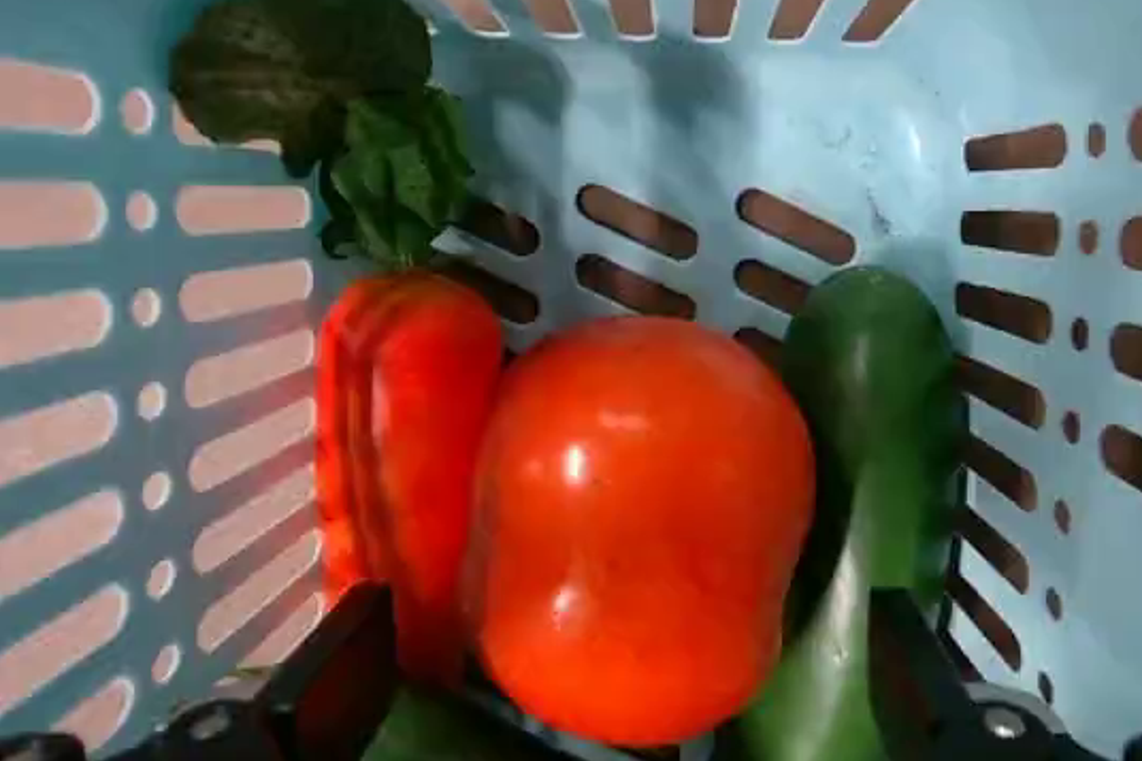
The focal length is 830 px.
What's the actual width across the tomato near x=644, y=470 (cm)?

6.4 centimeters

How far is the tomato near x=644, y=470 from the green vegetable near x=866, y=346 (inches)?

2.5 inches

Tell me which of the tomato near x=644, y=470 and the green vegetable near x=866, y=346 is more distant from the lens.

the green vegetable

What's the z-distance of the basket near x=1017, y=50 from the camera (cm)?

16.4 centimeters

